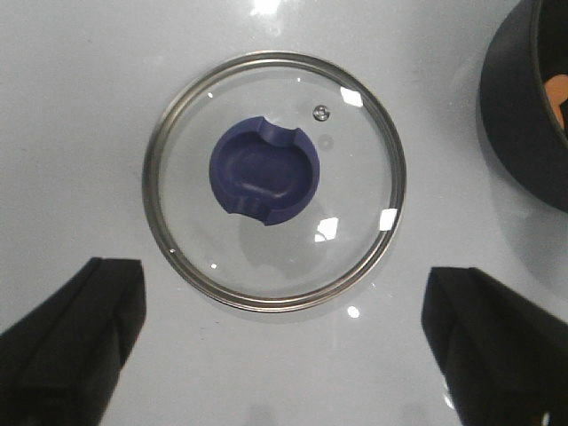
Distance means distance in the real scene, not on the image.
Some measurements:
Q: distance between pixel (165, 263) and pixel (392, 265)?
Around 15.3 centimetres.
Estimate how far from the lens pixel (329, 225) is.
It's about 29.2 centimetres away.
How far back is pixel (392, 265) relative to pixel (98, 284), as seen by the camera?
It's 19.8 centimetres farther away.
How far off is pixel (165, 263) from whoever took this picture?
I'd estimate 29.8 centimetres.
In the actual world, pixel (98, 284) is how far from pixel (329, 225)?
Best guess: 21.3 centimetres.
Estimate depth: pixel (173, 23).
Estimated at 31.0 centimetres.
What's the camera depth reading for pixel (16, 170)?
Around 30.8 centimetres.
